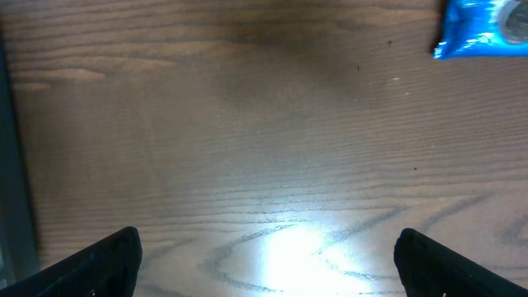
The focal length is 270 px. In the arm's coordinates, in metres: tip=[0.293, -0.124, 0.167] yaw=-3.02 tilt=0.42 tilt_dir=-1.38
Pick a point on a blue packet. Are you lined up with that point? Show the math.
Blue packet: at (484, 27)
Spot straight below the gripper: (270, 176)
Gap right in the image ≈ 0.189 m
Gap up in the image ≈ 0.140 m
Image right, in the arm's axes = (cos(yaw), sin(yaw)) = (cos(-3.02), sin(-3.02)) = (-0.993, -0.121)
Image up, in the arm's axes = (-sin(yaw), cos(yaw)) = (0.121, -0.993)
Move = gap right × image right + gap up × image up = 0.189 × (-0.993, -0.121) + 0.140 × (0.121, -0.993) = (-0.171, -0.162) m
Target = tip + move = (0.293, -0.124) + (-0.171, -0.162) = (0.122, -0.286) m
Distance to move = √((-0.171)² + (-0.162)²) = 0.236 m
Lined up (within 0.02 m)? 0.236 ≥ 0.02, so no
